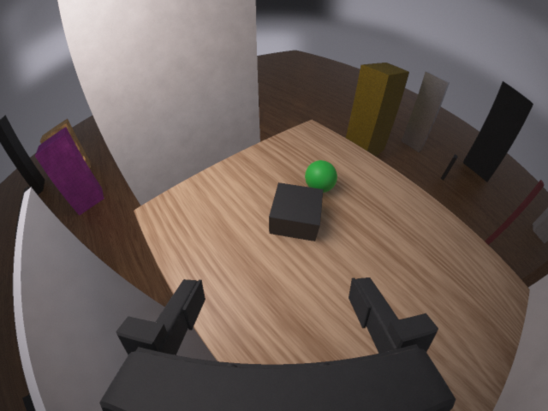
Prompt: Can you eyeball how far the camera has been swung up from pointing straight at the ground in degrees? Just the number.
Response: 40

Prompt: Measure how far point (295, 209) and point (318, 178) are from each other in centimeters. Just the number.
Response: 9

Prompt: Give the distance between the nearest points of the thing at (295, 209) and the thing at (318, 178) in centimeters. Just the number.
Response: 2

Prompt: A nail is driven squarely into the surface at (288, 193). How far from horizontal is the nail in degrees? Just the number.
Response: 90

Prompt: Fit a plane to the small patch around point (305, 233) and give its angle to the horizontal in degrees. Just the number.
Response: 90

